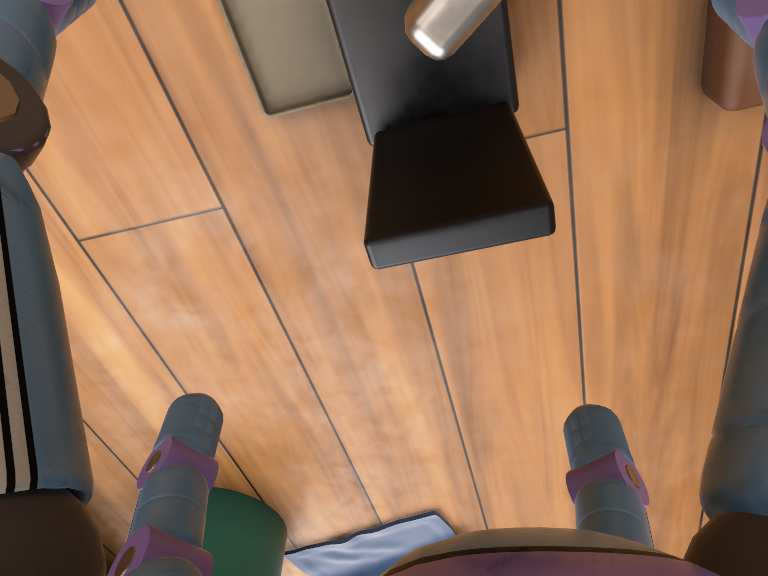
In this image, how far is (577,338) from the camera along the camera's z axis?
42.6cm

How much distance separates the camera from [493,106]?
10.64 inches

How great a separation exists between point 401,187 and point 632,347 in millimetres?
288

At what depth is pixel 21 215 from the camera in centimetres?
6.8

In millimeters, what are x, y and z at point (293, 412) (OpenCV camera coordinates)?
(-80, 110, 489)

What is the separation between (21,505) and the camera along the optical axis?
0.051m

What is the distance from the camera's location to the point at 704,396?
0.462 m

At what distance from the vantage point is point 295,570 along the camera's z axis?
2.201 feet

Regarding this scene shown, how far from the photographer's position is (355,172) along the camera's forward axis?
0.345 m

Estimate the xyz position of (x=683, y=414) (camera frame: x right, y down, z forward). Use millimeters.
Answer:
(258, 109, 477)

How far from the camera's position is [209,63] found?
306 mm

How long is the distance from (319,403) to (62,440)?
0.432m

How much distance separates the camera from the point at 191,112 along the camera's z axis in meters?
0.324

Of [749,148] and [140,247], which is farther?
[140,247]

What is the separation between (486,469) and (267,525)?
231mm

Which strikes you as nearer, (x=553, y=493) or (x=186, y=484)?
(x=186, y=484)

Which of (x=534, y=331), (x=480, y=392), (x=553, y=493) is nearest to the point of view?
(x=534, y=331)

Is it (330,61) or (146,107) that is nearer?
(330,61)

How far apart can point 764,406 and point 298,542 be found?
2.136 feet

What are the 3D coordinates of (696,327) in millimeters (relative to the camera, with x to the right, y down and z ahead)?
(235, 30, 416)

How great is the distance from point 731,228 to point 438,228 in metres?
0.265

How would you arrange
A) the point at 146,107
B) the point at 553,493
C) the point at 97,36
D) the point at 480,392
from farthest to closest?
the point at 553,493 > the point at 480,392 > the point at 146,107 > the point at 97,36

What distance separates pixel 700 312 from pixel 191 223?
0.369 metres
